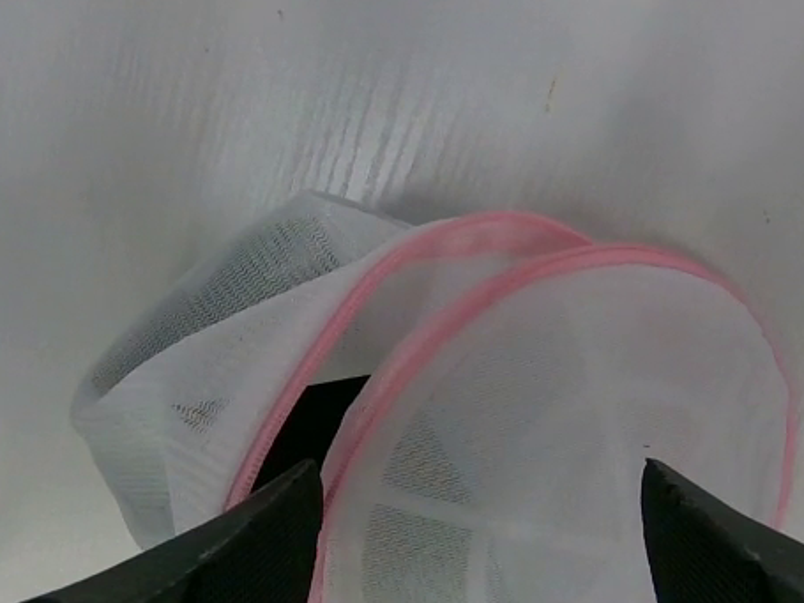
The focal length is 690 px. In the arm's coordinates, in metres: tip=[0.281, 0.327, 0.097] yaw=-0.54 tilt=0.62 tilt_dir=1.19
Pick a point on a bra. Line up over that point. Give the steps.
Bra: pixel (327, 416)
Going straight down, the gripper lands at: (482, 457)
Error right in the image ~ -0.034 m
Error up in the image ~ 0.011 m
Image right, in the arm's axes = (cos(yaw), sin(yaw)) = (cos(-0.54), sin(-0.54)) = (0.858, -0.514)
Image up, in the arm's axes = (-sin(yaw), cos(yaw)) = (0.514, 0.858)
Move = error right * image right + error up * image up = -0.034 * (0.858, -0.514) + 0.011 * (0.514, 0.858) = (-0.024, 0.027) m
Goal = tip + move = (0.281, 0.327) + (-0.024, 0.027) = (0.257, 0.354) m
Length of the move = sqrt((-0.024)**2 + 0.027**2) = 0.036 m
Lined up already (within 0.02 m)? 0.036 >= 0.02, so no
